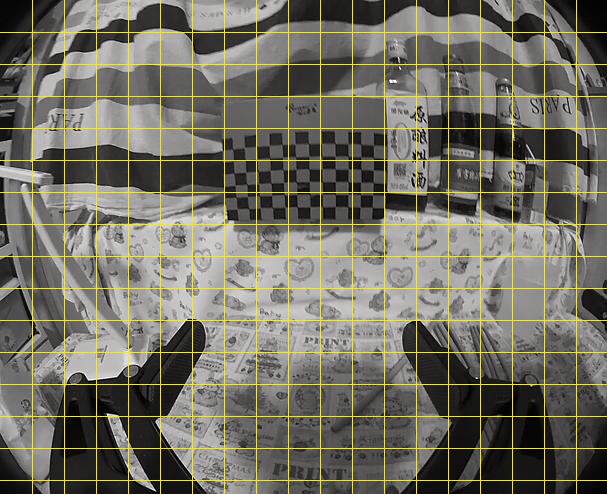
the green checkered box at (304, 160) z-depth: 22.3 centimetres
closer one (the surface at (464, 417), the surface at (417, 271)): The surface at (464, 417)
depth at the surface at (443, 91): 24.0 centimetres
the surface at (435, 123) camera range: 26.4 centimetres
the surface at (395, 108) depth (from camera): 23.9 centimetres
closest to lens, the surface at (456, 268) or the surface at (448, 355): The surface at (448, 355)
